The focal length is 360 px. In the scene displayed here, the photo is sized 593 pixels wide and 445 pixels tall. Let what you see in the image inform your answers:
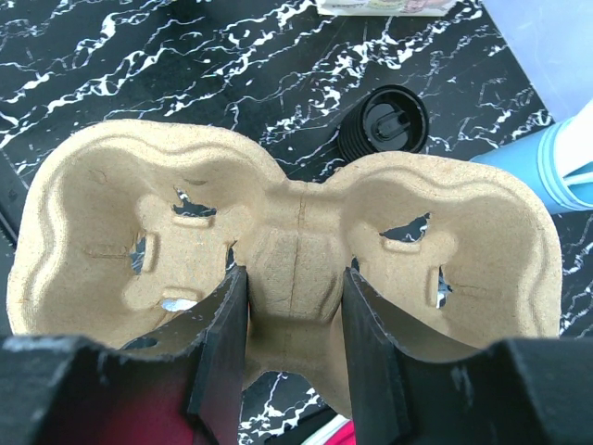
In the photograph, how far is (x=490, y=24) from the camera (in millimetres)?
580

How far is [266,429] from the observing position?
0.437 meters

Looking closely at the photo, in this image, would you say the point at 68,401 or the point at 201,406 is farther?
the point at 201,406

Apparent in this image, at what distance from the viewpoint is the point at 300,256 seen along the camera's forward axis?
13.6 cm

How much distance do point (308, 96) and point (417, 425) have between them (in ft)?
1.585

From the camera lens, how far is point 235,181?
0.155m

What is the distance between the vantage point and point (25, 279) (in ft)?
0.437

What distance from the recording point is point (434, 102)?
540mm

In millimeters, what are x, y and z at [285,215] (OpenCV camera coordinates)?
(-6, -4, 141)

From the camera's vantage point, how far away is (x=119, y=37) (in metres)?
0.445

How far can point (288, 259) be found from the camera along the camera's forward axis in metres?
0.136

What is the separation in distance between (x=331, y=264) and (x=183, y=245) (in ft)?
0.260

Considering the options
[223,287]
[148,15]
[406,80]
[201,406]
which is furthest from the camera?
[406,80]

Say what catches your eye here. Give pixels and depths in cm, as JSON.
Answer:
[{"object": "cup carrier", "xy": [445, 213], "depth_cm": 15.7}]

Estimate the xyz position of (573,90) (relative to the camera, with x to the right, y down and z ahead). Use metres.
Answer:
(0.414, -0.206, 0.544)

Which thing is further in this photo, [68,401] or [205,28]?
[205,28]

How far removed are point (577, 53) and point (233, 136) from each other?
60.0cm

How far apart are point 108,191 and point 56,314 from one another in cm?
5.4
